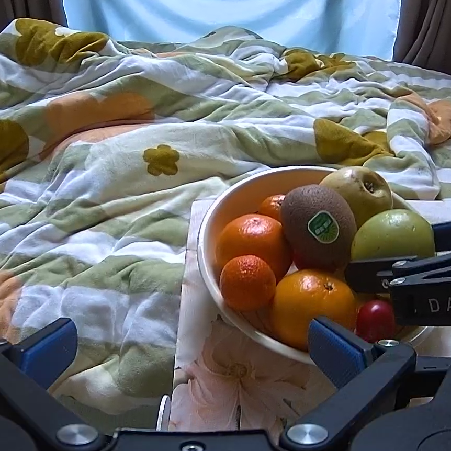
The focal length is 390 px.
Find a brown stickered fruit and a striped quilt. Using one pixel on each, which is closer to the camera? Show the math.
Brown stickered fruit: at (318, 223), depth ≈ 23.9 cm
Striped quilt: at (39, 196), depth ≈ 70.1 cm
Compare the depths: 23.9 < 70.1
Closer: brown stickered fruit
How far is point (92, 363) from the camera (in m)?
0.474
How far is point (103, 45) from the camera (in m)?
0.853
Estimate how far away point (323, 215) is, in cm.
24.0
